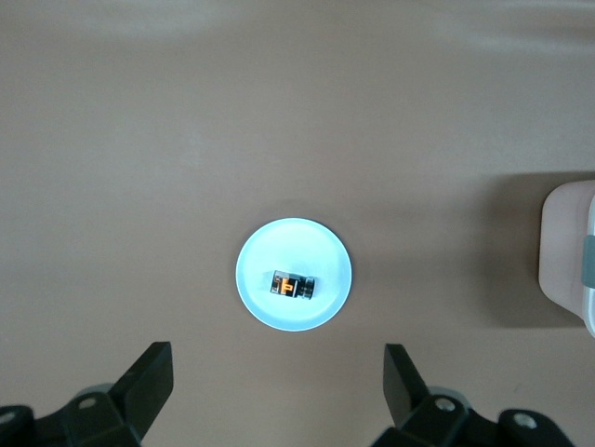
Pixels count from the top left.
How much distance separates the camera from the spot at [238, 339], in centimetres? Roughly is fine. 61 centimetres.
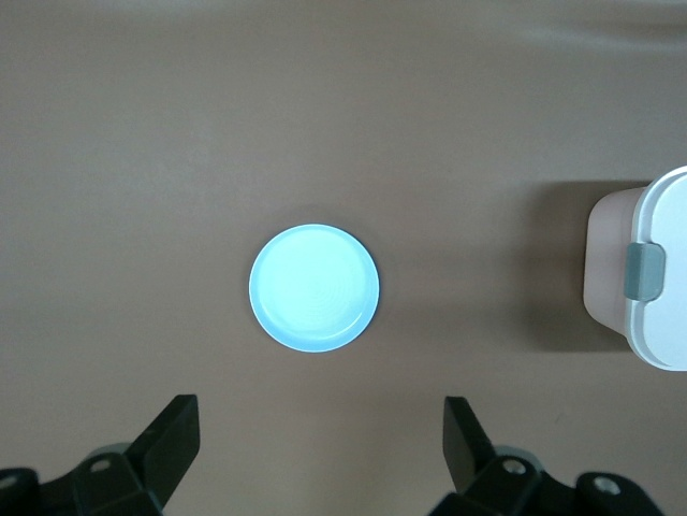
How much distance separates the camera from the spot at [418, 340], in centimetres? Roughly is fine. 63 centimetres.
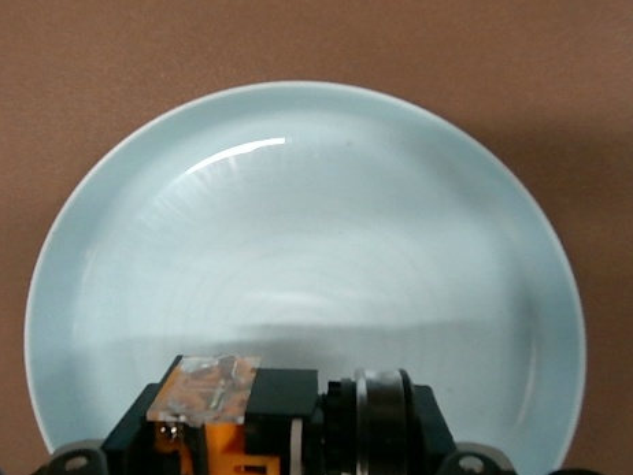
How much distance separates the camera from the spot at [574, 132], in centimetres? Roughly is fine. 18 centimetres.
